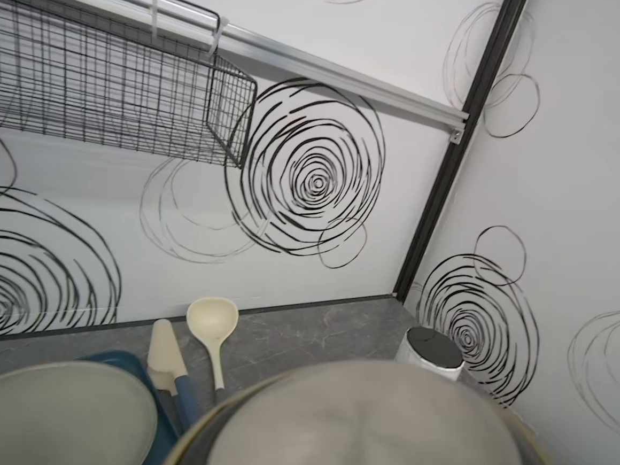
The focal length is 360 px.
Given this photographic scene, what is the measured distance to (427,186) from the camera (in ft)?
2.641

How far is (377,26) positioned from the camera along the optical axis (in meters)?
0.600

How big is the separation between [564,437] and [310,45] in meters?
0.755

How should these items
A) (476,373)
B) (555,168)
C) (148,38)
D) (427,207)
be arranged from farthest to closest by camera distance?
(427,207) > (476,373) > (555,168) > (148,38)

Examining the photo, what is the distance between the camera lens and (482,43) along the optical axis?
70.2 centimetres

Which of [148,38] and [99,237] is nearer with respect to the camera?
[148,38]

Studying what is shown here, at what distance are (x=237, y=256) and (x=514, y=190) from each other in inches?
21.54

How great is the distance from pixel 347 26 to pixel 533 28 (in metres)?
0.372

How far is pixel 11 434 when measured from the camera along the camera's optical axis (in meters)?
0.406

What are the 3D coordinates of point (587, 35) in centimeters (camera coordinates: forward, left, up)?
(56.8, -47.0, 31.2)

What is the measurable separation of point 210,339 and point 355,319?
0.970 feet

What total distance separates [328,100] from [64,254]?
17.78 inches

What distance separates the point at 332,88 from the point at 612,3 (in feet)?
1.536

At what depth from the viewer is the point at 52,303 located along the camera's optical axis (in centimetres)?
57.9

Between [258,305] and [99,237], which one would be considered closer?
[99,237]

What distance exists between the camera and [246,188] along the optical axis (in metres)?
0.635

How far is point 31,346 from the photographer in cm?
52.3

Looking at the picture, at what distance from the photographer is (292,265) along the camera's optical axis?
2.419ft

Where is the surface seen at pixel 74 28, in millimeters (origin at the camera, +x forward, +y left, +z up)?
(451, 252, 207)

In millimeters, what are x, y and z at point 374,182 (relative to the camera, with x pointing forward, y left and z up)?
(739, -137, 95)

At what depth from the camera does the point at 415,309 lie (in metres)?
0.887

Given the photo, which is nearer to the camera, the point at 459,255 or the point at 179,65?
the point at 179,65

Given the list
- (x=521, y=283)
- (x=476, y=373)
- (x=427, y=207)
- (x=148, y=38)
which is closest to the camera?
(x=148, y=38)
